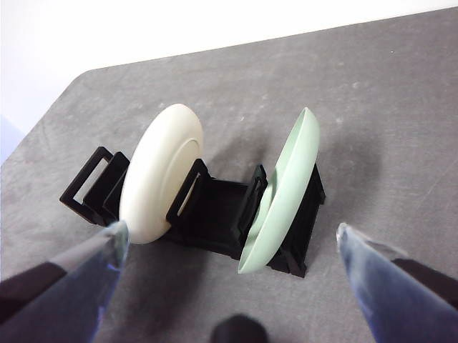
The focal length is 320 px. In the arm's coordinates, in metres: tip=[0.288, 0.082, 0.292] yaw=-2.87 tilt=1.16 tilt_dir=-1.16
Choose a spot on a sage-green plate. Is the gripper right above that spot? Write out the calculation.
Sage-green plate: at (288, 181)
Going straight down, the gripper lands: below the picture
Error right in the picture ≈ 0.017 m
Error up in the picture ≈ 0.108 m
Picture right, in the arm's axes = (cos(yaw), sin(yaw)) = (cos(-2.87), sin(-2.87)) = (-0.963, -0.268)
Picture up, in the arm's axes = (-sin(yaw), cos(yaw)) = (0.268, -0.963)
Move = error right * picture right + error up * picture up = 0.017 * (-0.963, -0.268) + 0.108 * (0.268, -0.963) = (0.013, -0.109) m
New position = tip + move = (0.288, 0.082) + (0.013, -0.109) = (0.301, -0.027) m
Distance to move = sqrt(0.013^2 + (-0.109)^2) = 0.110 m
Lined up (within 0.02 m)? 0.110 >= 0.02, so no
